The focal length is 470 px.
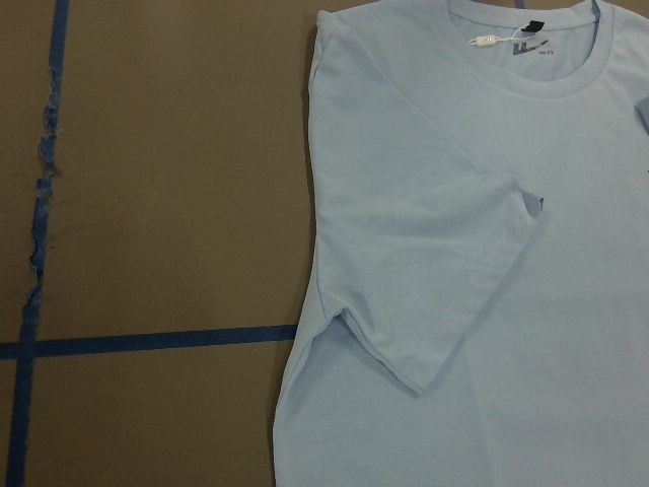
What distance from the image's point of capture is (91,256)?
308mm

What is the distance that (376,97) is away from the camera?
386mm

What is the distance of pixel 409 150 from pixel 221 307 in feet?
0.621

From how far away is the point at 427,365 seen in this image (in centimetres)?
32.2

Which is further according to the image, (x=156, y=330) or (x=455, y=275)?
(x=455, y=275)

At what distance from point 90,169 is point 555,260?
13.70 inches

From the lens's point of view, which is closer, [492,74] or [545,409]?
[545,409]

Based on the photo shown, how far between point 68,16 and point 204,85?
0.382 ft

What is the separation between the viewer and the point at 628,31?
458mm

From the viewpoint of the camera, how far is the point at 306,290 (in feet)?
1.076

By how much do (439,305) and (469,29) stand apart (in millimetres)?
259

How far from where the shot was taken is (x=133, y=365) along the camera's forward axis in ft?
0.956

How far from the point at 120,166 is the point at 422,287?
230mm

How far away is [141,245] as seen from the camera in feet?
1.036

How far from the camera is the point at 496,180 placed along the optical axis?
14.90 inches

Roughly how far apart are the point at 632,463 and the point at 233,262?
1.015 feet

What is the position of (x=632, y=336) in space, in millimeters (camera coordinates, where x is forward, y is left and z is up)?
(356, -232, -68)

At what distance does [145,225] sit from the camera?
320mm

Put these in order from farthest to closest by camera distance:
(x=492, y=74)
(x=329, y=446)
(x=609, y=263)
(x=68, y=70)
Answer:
(x=492, y=74) > (x=609, y=263) > (x=68, y=70) > (x=329, y=446)

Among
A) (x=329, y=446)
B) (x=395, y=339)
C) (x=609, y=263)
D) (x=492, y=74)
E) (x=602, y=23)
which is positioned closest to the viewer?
(x=329, y=446)

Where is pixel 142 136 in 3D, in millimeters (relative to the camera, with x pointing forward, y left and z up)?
(340, 131, 79)

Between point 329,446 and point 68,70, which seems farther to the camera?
point 68,70

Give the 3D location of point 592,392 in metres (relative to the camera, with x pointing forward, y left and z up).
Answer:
(0.336, -0.191, -0.104)
